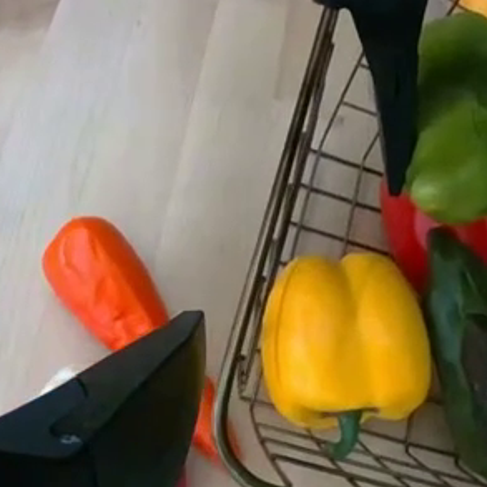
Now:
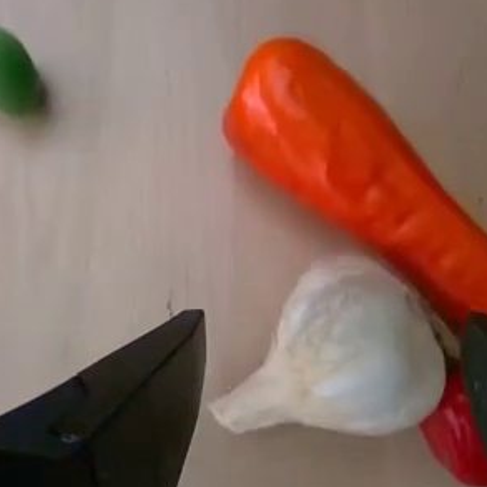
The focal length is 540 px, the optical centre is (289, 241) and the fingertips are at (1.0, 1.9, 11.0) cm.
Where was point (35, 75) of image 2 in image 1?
out of view
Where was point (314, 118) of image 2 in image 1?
[97, 271]
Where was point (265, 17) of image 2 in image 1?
[103, 183]
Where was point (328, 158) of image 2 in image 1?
[98, 298]
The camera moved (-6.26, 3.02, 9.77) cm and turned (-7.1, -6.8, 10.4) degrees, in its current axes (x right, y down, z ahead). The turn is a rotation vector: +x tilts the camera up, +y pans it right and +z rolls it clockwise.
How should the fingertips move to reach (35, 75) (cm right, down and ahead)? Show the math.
Match in image 1: out of view, so can't triangulate
Depth by eye ~ 17.1 cm
Right of the camera = (x - centre x) * depth / focal length = (35 - 289) * 17.1 / 540 = -8.0 cm
Down from the camera = (y - centre y) * depth / focal length = (75 - 241) * 17.1 / 540 = -5.3 cm
From the fingertips = (right, down, depth) - fingertips = (-8.0, -5.3, 17.1) - (1.0, 1.9, 11.0) = (-9.0, -7.2, 6.1) cm
Would the fingertips close on that exact spot? no
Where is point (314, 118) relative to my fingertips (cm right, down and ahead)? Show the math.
Match in image 1: (97, 271)
Lens distortion: small
With the camera's turn undone = (97, 271) rotated by (7.1, 6.8, -10.4) degrees = (169, 232)
Parallax in x = 169 - 314 = -145 px
Pixels from centre = 169 - 289 = -120 px
Depth = (focal length * move right - pixels from centre * move ahead) / parallax = (540 * (-6.26) - (-120) * 9.77) / (-145) = (-3380.4 - (-1172.4)) / (-145) = -2208 / (-145) = 15.2 cm
Right of the camera = (x - centre x) * depth / focal length = (314 - 289) * 15.2 / 540 = 0.7 cm
Down from the camera = (y - centre y) * depth / focal length = (118 - 241) * 15.2 / 540 = -3.5 cm
From the fingertips = (right, down, depth) - fingertips = (0.7, -3.5, 15.2) - (1.0, 1.9, 11.0) = (-0.3, -5.4, 4.2) cm
Would the fingertips close on that exact spot? no
